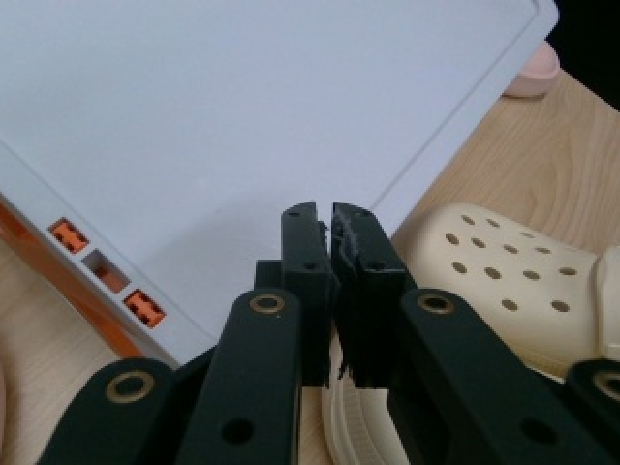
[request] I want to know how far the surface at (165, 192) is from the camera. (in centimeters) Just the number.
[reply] 11.4
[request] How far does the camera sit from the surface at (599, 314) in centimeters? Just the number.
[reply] 24.2
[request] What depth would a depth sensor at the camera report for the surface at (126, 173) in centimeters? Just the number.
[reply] 11.3
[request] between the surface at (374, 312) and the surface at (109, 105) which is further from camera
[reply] surface at (109, 105)
